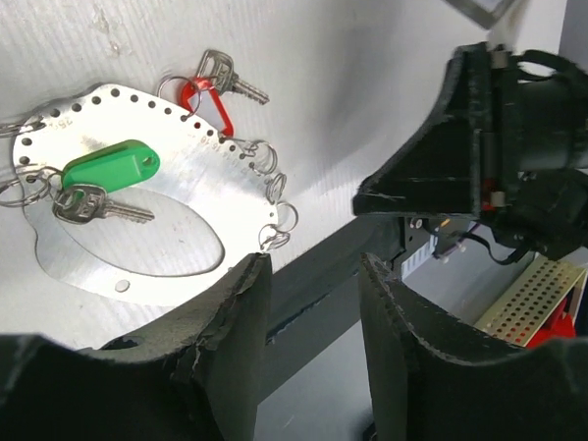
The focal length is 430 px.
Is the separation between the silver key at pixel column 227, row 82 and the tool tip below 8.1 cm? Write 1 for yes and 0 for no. 0
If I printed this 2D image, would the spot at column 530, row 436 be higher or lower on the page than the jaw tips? lower
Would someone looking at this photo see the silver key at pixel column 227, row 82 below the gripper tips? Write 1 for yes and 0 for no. 0
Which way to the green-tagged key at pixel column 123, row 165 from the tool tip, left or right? left
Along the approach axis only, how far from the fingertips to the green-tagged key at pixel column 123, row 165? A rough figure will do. 8 cm
